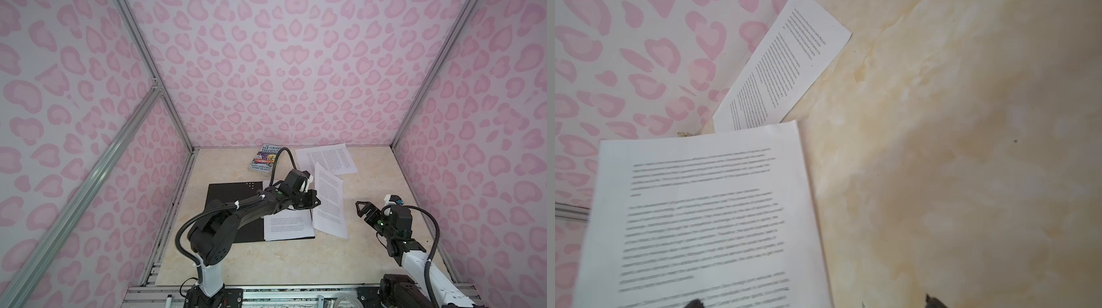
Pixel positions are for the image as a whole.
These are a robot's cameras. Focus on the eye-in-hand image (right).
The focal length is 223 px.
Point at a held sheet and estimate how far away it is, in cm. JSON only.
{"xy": [709, 226], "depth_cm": 22.7}
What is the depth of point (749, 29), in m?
0.427
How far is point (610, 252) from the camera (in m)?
0.213
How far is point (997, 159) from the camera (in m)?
0.143
